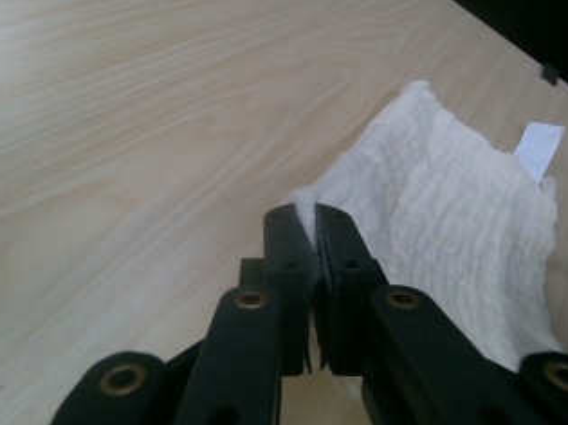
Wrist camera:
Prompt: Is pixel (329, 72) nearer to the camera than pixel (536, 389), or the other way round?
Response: pixel (536, 389)

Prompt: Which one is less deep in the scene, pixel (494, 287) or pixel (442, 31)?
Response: pixel (494, 287)

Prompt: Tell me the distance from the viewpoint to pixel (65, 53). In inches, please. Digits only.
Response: 8

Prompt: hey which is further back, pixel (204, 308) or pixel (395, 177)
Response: pixel (395, 177)

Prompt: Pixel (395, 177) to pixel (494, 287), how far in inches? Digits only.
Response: 3

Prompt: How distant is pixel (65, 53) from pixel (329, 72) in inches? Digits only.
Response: 7

